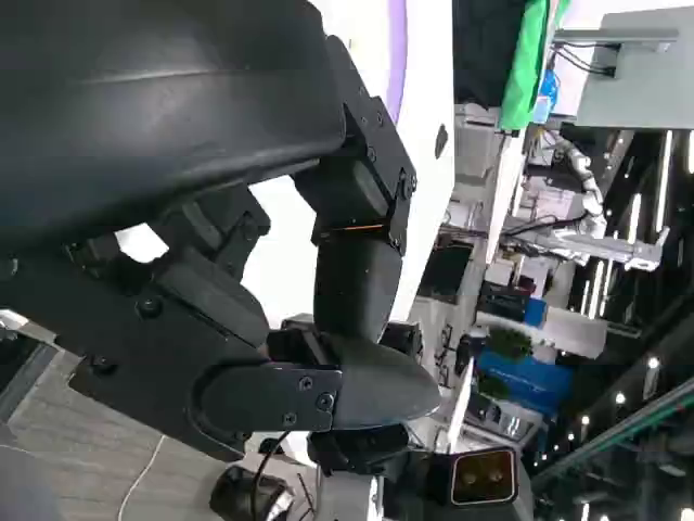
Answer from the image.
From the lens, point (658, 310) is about 4.47 m away.
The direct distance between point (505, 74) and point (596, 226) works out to 1.61 m.
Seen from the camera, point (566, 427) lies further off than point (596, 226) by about 2.36 m.
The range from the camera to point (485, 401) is 4.88 m.
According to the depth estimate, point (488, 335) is 5.02 m from the camera.
